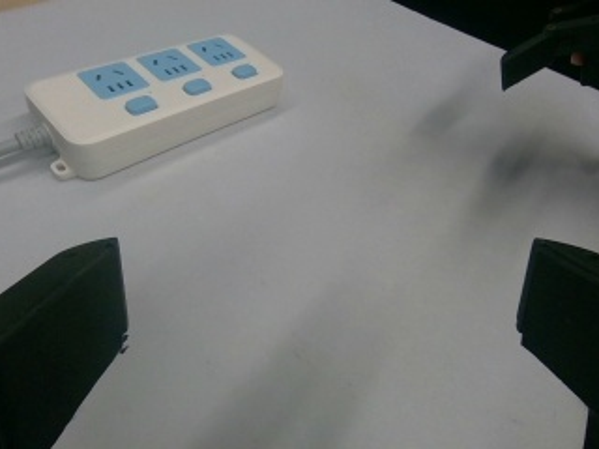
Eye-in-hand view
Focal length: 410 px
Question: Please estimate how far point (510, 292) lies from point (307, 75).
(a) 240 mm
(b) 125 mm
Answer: (a)

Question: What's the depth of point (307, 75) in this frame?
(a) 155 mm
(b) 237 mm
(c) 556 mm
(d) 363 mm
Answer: (d)

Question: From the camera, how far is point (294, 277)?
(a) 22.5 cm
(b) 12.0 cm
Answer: (a)

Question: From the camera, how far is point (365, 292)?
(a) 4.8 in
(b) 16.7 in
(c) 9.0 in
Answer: (c)

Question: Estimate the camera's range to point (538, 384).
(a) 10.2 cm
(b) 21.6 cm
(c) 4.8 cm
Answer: (b)

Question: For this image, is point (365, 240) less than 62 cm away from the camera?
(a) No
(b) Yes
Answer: (b)

